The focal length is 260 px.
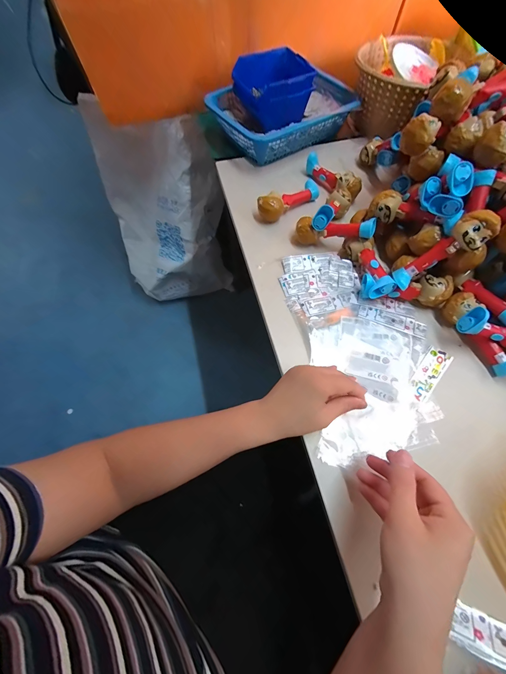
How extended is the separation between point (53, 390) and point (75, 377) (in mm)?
120

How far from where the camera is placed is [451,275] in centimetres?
37.8

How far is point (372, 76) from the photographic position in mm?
503

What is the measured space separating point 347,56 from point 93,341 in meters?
1.717

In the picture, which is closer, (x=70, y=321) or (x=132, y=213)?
(x=132, y=213)

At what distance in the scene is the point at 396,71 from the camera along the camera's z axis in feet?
1.652

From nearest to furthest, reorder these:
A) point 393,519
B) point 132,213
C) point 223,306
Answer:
point 393,519, point 132,213, point 223,306

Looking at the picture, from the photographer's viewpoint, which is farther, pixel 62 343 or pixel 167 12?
pixel 62 343

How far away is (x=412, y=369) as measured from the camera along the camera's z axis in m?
0.363

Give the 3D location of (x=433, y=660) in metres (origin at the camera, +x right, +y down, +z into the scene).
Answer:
(0.124, 0.222, 0.178)

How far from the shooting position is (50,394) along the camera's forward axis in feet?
4.853

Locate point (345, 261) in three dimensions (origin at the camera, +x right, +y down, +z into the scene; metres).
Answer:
(0.157, -0.128, 0.440)

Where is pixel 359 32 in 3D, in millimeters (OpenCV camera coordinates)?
(245, -703, 598)

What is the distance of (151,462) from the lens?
12.59 inches

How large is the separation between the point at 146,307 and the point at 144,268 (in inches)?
14.67

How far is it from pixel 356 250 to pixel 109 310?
169.8 centimetres

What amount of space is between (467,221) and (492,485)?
320 millimetres

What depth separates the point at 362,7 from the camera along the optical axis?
566 mm

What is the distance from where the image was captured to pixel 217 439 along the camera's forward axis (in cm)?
31.0

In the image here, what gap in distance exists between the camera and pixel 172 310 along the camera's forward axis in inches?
56.31

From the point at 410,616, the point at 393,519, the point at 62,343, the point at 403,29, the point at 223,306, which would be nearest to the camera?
the point at 410,616

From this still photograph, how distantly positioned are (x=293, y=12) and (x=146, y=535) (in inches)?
39.59
